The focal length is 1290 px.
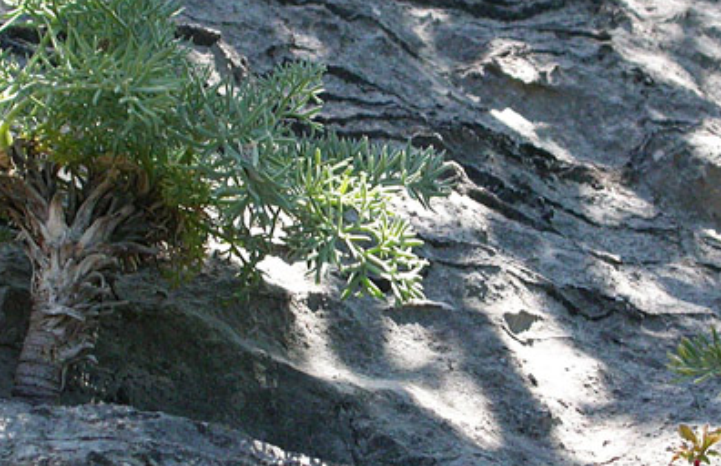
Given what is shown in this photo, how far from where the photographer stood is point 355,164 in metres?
2.44

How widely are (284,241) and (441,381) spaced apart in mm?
607

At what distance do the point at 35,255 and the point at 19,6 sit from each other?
1.46 feet

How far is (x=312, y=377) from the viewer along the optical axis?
2.64 m

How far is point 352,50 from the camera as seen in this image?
3751mm

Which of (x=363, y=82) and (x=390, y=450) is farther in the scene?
(x=363, y=82)

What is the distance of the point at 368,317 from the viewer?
2920mm

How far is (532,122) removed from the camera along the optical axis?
3785mm

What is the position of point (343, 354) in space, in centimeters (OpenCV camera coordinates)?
(-4, 26, 279)

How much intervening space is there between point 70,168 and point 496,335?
1114mm

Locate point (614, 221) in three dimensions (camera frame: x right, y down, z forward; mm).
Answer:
(703, -33, 3542)

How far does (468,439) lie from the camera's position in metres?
2.61

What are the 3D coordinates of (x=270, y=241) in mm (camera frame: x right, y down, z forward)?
(-167, 15, 2412)

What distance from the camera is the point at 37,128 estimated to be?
88.3 inches

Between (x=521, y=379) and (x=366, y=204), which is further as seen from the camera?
(x=521, y=379)

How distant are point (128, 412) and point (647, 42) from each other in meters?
2.52

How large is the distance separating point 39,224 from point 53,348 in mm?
222

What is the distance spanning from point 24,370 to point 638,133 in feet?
6.99

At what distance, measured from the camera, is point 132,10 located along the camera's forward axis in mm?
2241

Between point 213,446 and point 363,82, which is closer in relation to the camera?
point 213,446

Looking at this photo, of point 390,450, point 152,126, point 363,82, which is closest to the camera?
point 152,126

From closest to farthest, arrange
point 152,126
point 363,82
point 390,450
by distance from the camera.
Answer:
point 152,126 < point 390,450 < point 363,82

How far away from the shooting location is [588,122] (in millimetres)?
3837
